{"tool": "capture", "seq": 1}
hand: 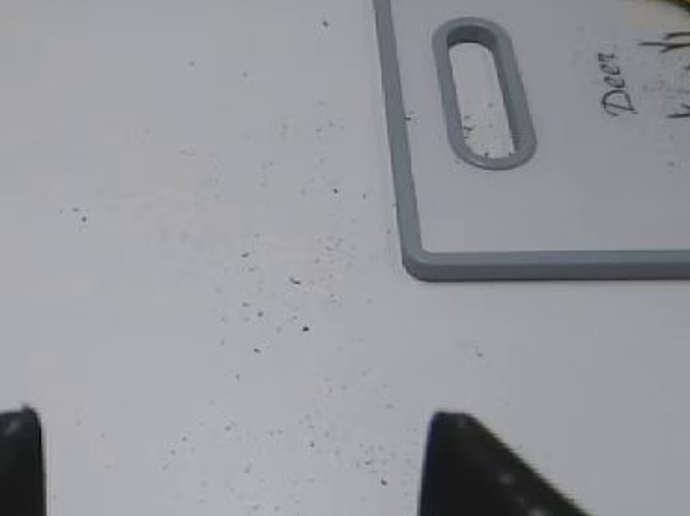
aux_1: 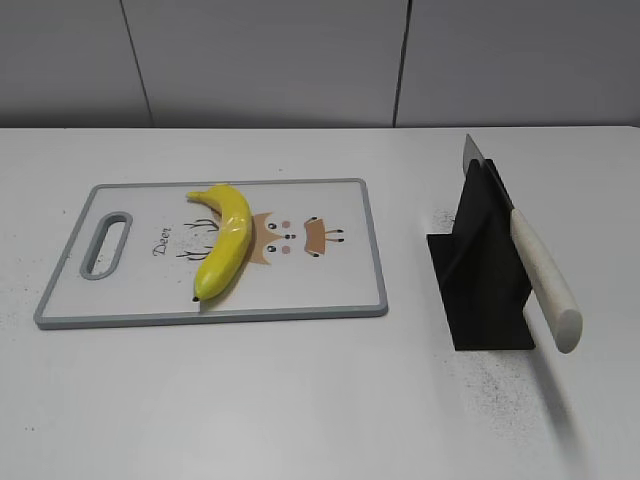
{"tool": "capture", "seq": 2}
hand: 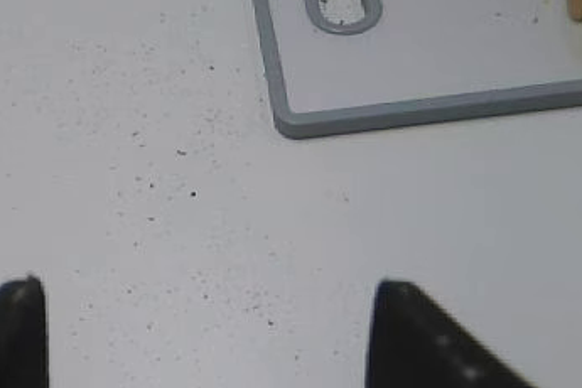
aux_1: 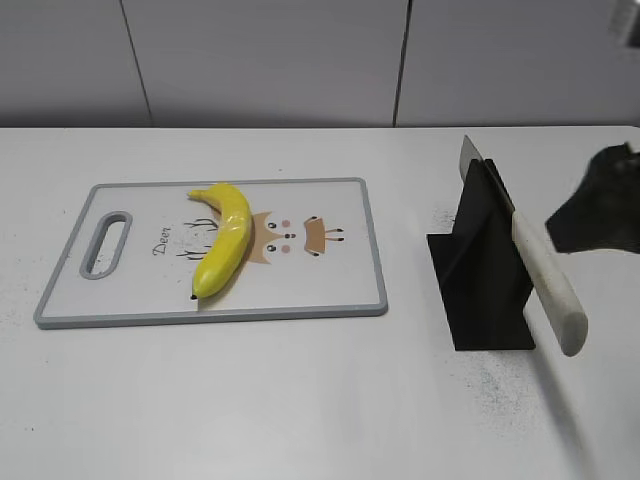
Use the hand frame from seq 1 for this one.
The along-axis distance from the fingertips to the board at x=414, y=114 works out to 35.3 cm.
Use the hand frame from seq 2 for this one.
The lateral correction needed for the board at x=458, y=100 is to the right.
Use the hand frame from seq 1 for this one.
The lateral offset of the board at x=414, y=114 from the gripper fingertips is 9.6 cm right.
